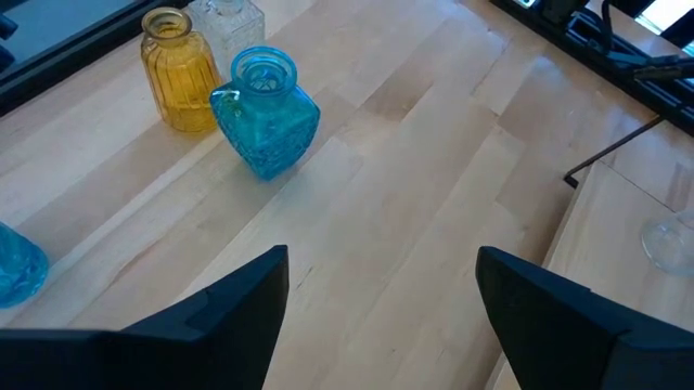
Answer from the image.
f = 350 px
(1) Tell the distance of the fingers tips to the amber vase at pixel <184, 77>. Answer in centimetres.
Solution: 27.1 centimetres
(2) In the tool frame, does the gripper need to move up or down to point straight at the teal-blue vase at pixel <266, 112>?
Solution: up
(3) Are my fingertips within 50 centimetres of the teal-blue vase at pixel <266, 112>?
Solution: yes
